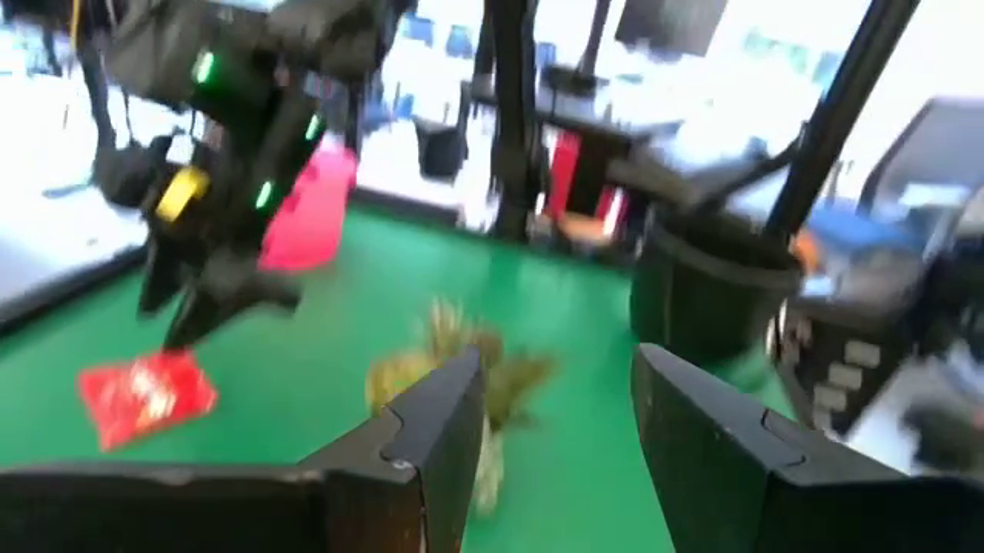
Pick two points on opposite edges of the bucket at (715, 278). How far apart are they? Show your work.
Physical span ≈ 14.3 cm
Opposite edges: (640, 258), (773, 314)
Span in pixels = sqrt((773 - 640)^2 + (314 - 258)^2) = 144 px
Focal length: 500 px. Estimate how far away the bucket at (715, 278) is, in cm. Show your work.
Depth = focal length * physical span / span in pixels = 500 * 14.3 / 144 = 49.7 cm
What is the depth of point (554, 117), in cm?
103.4
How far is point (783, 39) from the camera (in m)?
2.94
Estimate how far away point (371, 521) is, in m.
0.05
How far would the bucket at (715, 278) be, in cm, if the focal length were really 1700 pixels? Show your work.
Depth = focal length * physical span / span in pixels = 1700 * 14.3 / 144 = 168.8 cm
